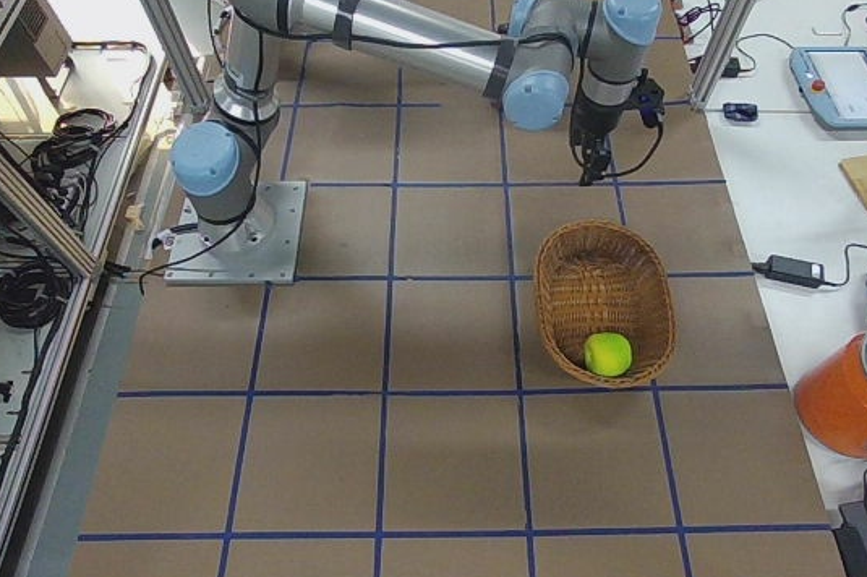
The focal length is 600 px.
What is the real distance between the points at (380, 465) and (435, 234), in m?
0.487
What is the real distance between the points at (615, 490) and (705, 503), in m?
0.145
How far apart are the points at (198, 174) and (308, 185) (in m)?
0.308
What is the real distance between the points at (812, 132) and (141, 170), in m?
2.294
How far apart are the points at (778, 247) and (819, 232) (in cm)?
10.5
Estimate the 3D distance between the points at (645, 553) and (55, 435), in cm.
178.7
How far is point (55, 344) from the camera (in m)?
1.853
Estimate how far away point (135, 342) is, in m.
1.117
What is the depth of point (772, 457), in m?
1.001
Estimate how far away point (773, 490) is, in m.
0.975
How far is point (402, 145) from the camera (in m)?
1.361
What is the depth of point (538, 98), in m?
0.728
